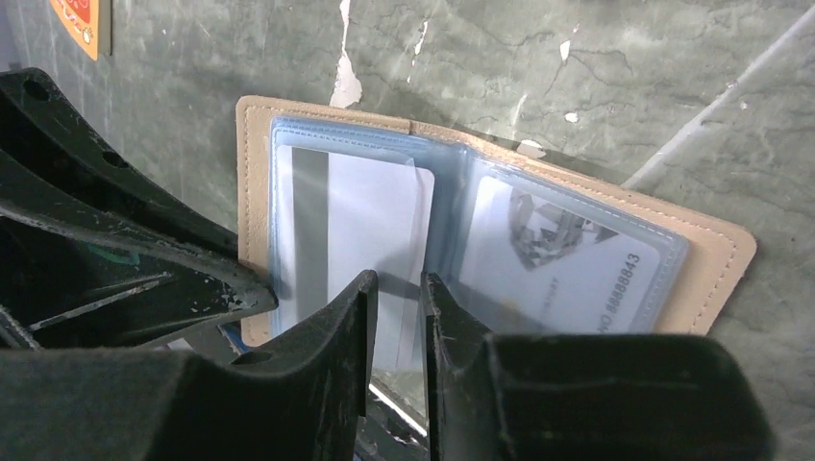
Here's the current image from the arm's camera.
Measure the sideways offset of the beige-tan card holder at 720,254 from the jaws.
3.2 inches right
